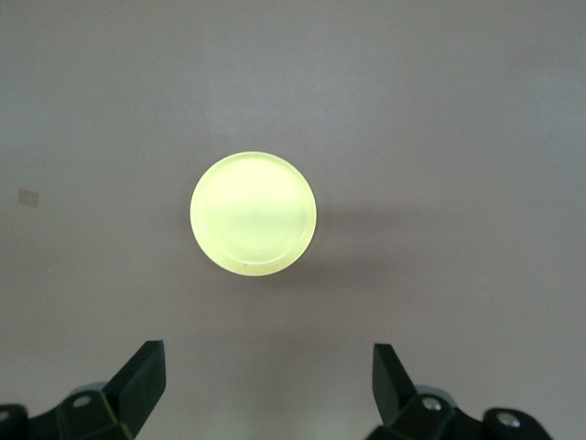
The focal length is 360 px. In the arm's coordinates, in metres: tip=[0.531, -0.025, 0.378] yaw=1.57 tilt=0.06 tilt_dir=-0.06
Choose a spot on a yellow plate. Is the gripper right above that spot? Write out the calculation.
Yellow plate: at (253, 202)
Going straight down, the gripper lands at: (286, 217)
Gap right in the picture ≈ -0.049 m
Gap up in the picture ≈ 0.023 m
Picture right, in the arm's axes = (cos(yaw), sin(yaw)) = (cos(1.57), sin(1.57)) = (0.001, 1.000)
Picture up, in the arm's axes = (-sin(yaw), cos(yaw)) = (-1.000, 0.001)
Move = gap right * picture right + gap up * picture up = -0.049 * (0.001, 1.000) + 0.023 * (-1.000, 0.001) = (-0.023, -0.049) m
Goal = tip + move = (0.531, -0.025) + (-0.023, -0.049) = (0.508, -0.074) m
Distance to move = sqrt((-0.023)^2 + (-0.049)^2) = 0.054 m
Lined up (within 0.02 m)? 0.054 >= 0.02, so no
